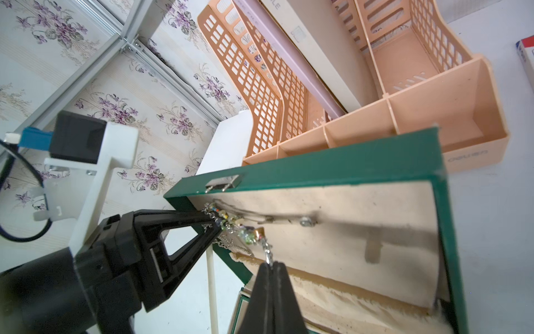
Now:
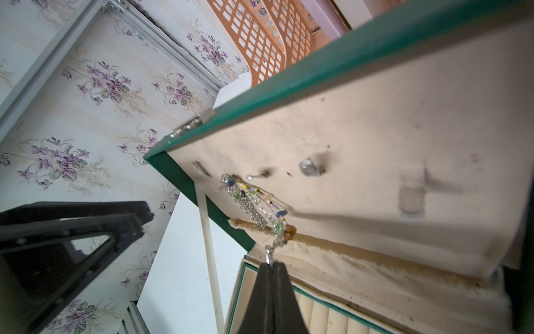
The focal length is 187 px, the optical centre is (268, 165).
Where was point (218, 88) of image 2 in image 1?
[218, 121]
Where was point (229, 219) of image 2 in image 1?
[230, 252]
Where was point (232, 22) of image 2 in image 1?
[238, 75]
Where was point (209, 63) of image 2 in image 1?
[212, 99]
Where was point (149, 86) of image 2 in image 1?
[154, 117]
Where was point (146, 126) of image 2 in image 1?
[147, 154]
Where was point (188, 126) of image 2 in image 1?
[220, 187]
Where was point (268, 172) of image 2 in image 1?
[273, 218]
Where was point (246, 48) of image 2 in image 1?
[249, 96]
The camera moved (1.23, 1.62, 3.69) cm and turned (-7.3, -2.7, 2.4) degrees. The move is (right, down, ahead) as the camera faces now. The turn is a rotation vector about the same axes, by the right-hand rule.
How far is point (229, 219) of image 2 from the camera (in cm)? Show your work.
Match in image 1: (230, 252)
Lens distortion: small, but non-square pixels can throw off triangulation
Depth: about 22.4 cm
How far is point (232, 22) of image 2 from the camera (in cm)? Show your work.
Match in image 1: (238, 75)
Lens distortion: small, but non-square pixels can throw off triangulation
Depth: about 34.6 cm
